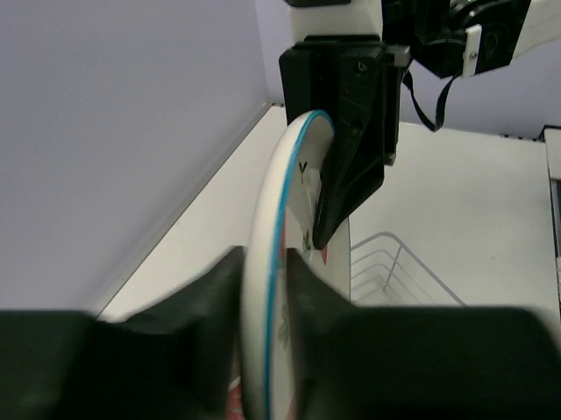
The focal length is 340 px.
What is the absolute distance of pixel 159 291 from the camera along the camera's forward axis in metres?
0.62

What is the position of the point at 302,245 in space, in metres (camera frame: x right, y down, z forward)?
(0.015, 0.017, 0.196)

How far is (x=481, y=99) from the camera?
81.7 cm

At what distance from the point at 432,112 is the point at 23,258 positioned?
3.057 feet

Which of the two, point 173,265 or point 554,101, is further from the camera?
point 554,101

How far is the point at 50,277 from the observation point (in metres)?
0.55

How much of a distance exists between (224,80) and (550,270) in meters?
0.78

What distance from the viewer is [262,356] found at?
9.7cm

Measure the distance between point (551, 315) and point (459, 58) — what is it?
0.45m

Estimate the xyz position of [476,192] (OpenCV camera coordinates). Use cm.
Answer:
(40.8, -4.6, 69.3)

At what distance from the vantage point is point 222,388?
0.10 metres

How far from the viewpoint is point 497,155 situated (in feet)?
2.50

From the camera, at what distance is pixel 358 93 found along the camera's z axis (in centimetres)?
19.9

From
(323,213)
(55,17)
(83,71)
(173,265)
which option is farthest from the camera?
(173,265)

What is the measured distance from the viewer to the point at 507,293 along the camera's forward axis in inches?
21.19

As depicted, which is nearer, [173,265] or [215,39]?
[173,265]

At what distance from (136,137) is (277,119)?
0.45 metres

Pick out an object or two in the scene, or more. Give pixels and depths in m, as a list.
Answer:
- plate [273, 220]: 0.112 m
